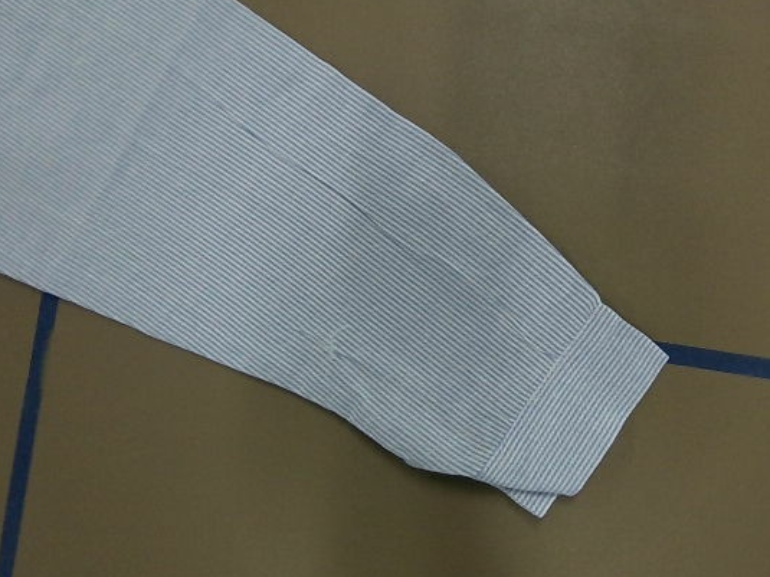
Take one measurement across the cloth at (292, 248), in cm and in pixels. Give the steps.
Real size ≈ 15.7 cm
Edges: (236, 368), (366, 92)
Apparent size = √((366 − 236)² + (368 − 92)²) = 305 px
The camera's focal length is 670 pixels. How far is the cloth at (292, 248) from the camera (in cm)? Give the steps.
Distance = focal length × real size / apparent size = 670 × 15.7 / 305 = 34.5 cm
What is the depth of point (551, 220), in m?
0.336
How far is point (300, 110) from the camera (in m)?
0.345
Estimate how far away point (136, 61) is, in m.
0.351
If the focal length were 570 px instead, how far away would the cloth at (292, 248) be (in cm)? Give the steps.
Distance = focal length × real size / apparent size = 570 × 15.7 / 305 = 29.3 cm
